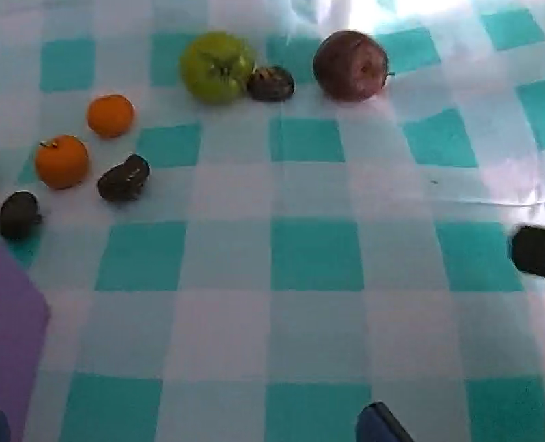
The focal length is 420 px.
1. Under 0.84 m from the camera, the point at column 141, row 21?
yep
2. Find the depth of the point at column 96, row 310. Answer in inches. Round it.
9 in, roughly.
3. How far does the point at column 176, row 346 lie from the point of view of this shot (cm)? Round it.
About 22 cm.
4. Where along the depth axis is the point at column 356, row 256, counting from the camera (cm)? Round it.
I'd say 26 cm.
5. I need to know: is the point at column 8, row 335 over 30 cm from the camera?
nope
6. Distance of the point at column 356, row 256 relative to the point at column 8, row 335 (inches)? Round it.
I get 8 in.
